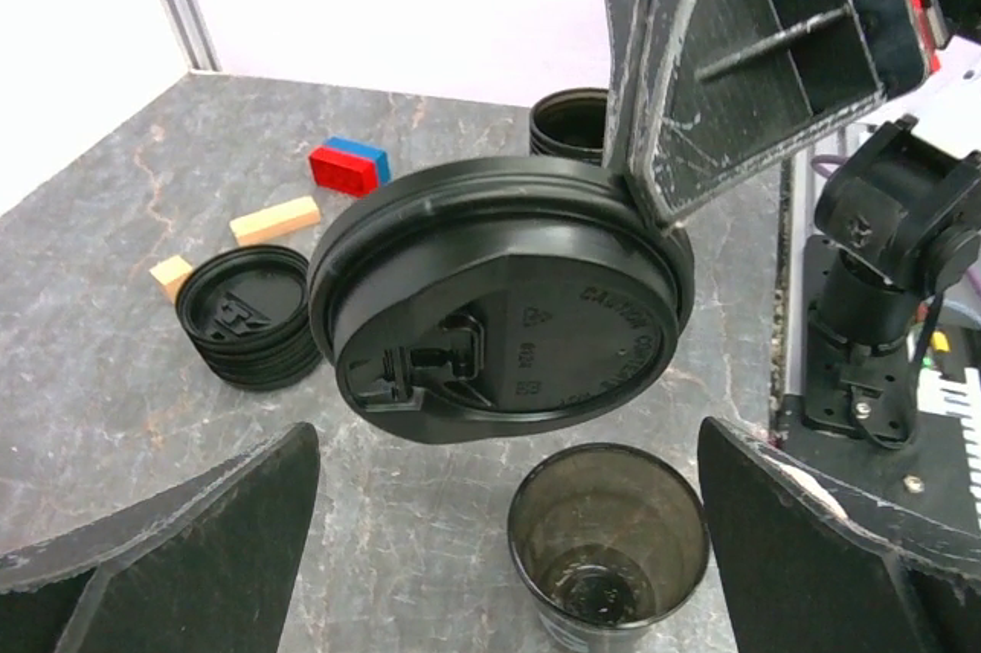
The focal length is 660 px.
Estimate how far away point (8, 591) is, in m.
0.061
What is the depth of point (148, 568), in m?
0.080
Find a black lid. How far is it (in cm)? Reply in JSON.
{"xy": [240, 299], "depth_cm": 45.2}
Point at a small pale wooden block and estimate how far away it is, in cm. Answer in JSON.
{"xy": [290, 215], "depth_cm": 57.9}
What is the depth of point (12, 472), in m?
0.428
